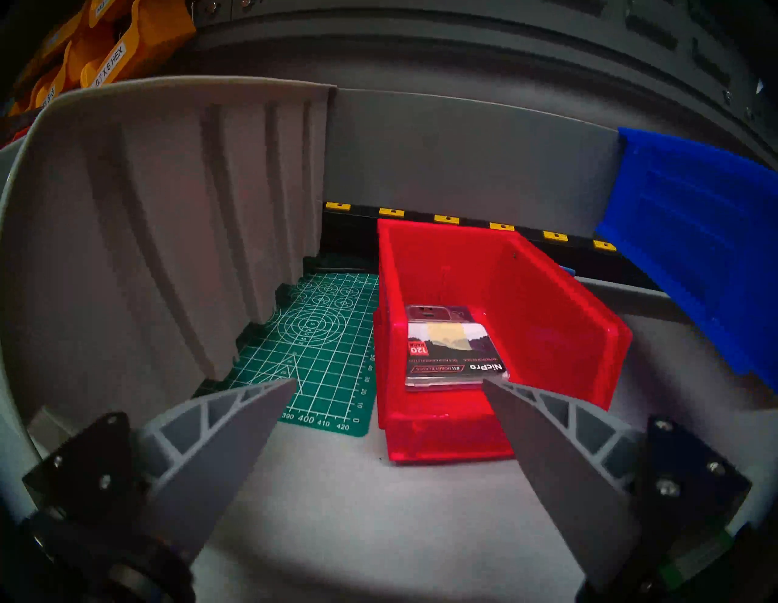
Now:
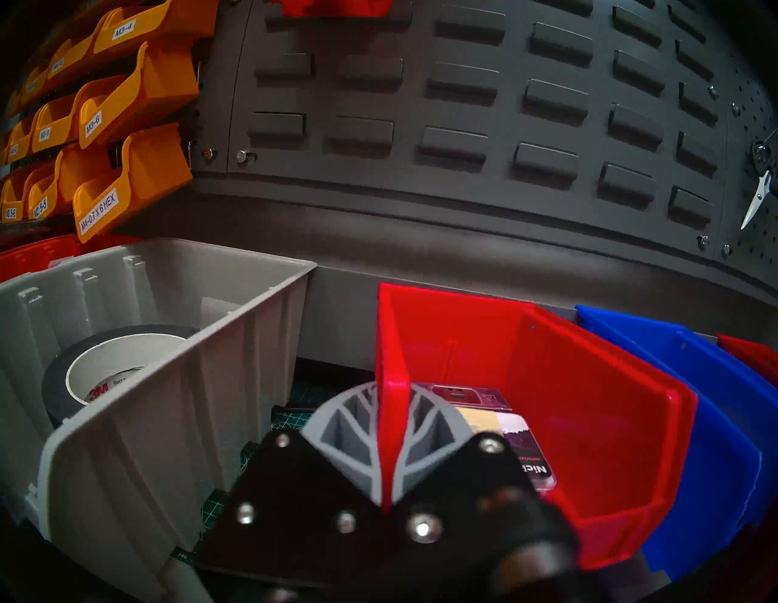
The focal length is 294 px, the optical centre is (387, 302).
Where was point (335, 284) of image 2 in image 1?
[353, 108]
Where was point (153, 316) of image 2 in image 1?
hidden
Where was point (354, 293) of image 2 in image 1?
[374, 115]
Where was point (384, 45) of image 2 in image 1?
out of view
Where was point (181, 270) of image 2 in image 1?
hidden
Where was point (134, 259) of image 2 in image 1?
hidden
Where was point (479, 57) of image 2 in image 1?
out of view
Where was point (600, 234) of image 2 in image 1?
[635, 66]
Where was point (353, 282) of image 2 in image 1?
[373, 103]
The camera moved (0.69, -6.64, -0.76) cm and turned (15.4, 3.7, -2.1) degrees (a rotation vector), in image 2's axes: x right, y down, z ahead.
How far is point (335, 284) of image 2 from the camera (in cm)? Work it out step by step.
Same point in image 1: (353, 108)
Lens distortion: too large to triangulate
Depth ≈ 22.6 cm
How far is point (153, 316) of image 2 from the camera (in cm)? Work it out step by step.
Same point in image 1: hidden, so can't triangulate
Depth ≈ 21.6 cm
